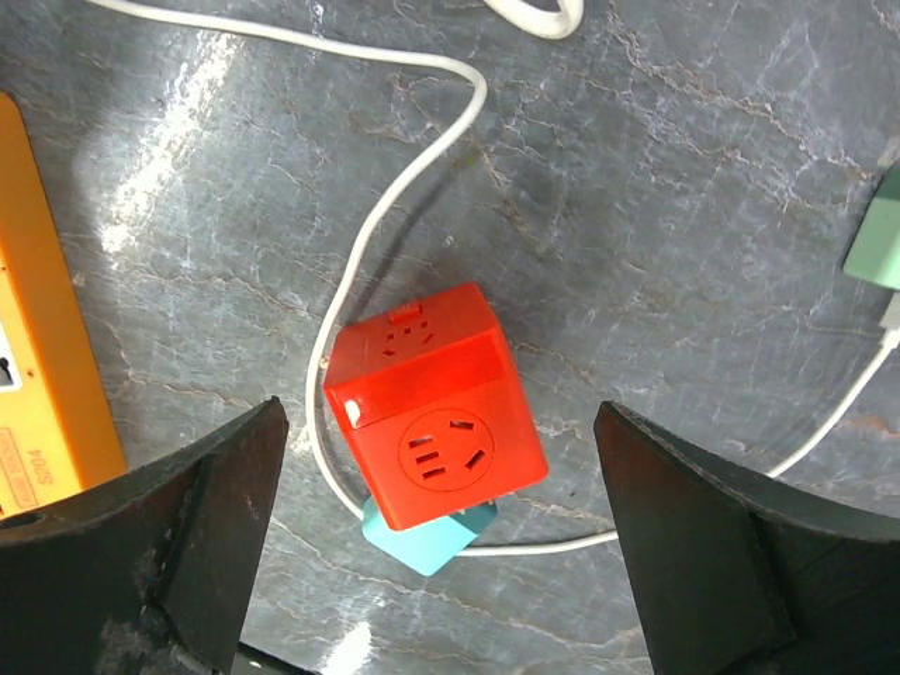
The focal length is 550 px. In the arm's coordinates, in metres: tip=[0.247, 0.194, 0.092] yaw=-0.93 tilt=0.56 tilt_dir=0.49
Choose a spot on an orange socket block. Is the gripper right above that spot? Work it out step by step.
Orange socket block: pixel (426, 397)
Going straight down, the gripper lands at: (433, 383)
Offset right in the picture ~ -0.002 m
Offset up in the picture ~ -0.005 m
Picture right, in the arm's axes = (cos(yaw), sin(yaw)) = (cos(-0.93), sin(-0.93)) = (0.598, -0.802)
Picture up, in the arm's axes = (-sin(yaw), cos(yaw)) = (0.802, 0.598)
Move = offset right * picture right + offset up * picture up = -0.002 * (0.598, -0.802) + (-0.005) * (0.802, 0.598) = (-0.005, -0.001) m
Goal = tip + move = (0.247, 0.194) + (-0.005, -0.001) = (0.242, 0.193) m
Distance to move = sqrt((-0.005)**2 + (-0.001)**2) = 0.005 m
Lined up (within 0.02 m)? 0.005 < 0.02, so yes
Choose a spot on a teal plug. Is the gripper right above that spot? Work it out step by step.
Teal plug: pixel (429, 544)
Going straight down, the gripper lands at: (433, 383)
Offset right in the picture ~ -0.001 m
Offset up in the picture ~ -0.088 m
Picture right, in the arm's axes = (cos(yaw), sin(yaw)) = (cos(-0.93), sin(-0.93)) = (0.598, -0.802)
Picture up, in the arm's axes = (-sin(yaw), cos(yaw)) = (0.802, 0.598)
Move = offset right * picture right + offset up * picture up = -0.001 * (0.598, -0.802) + (-0.088) * (0.802, 0.598) = (-0.071, -0.052) m
Goal = tip + move = (0.247, 0.194) + (-0.071, -0.052) = (0.176, 0.142) m
Distance to move = sqrt((-0.071)**2 + (-0.052)**2) = 0.088 m
Lined up (within 0.02 m)? 0.088 >= 0.02, so no
